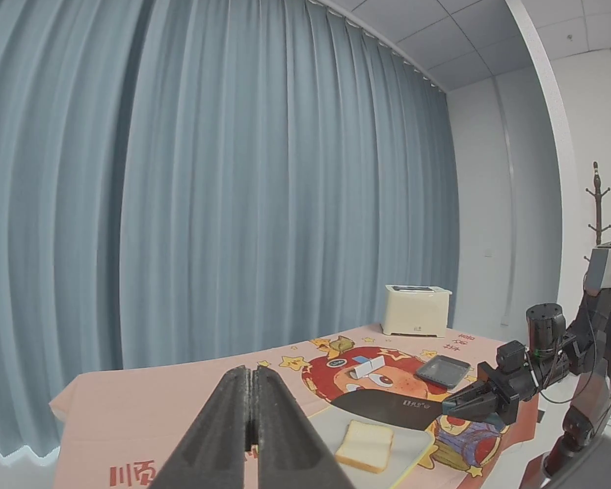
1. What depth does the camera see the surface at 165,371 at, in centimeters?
50.4
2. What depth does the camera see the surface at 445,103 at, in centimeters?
282.5
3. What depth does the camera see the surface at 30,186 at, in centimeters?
58.6
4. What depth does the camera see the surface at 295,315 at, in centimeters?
141.9
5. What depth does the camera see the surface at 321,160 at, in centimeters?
144.8
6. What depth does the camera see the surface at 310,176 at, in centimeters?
142.6
